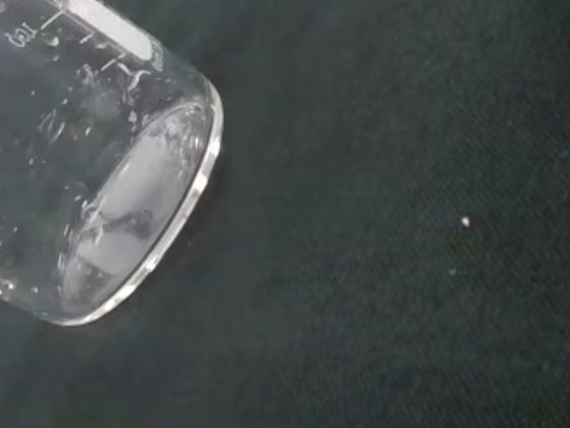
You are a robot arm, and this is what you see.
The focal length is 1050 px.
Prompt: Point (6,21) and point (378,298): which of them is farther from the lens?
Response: point (6,21)

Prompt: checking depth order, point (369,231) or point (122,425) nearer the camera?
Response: point (369,231)

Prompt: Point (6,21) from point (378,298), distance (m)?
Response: 0.093

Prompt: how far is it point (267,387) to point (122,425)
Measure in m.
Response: 0.041

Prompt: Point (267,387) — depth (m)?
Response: 0.159

